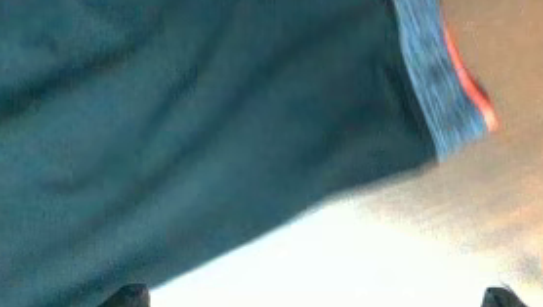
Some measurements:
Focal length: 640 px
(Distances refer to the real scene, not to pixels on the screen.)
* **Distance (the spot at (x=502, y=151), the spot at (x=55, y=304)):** 29.5 cm.
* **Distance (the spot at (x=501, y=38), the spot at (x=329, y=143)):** 12.1 cm.
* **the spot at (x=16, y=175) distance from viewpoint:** 40.1 cm.
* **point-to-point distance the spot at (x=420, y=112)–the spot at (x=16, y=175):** 24.7 cm.
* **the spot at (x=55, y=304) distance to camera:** 41.6 cm.
